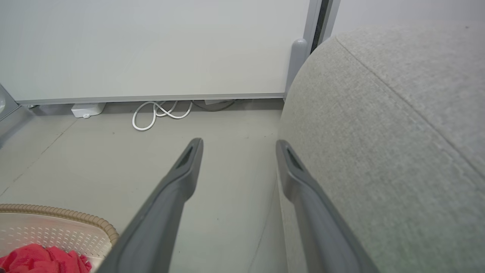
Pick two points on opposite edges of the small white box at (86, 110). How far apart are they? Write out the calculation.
Real size ≈ 9.9 cm
Endpoints: (72, 111), (102, 110)
Apparent size = √((102 - 72)² + (111 - 110)²) = 30 px
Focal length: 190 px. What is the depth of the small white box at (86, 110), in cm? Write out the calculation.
Distance = focal length × real size / apparent size = 190 × 9.9 / 30 = 62.7 cm
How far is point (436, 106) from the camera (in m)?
0.09
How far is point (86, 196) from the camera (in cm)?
42.6
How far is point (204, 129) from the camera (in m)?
0.59
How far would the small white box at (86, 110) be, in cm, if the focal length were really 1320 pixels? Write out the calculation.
Distance = focal length × real size / apparent size = 1320 × 9.9 / 30 = 435.6 cm
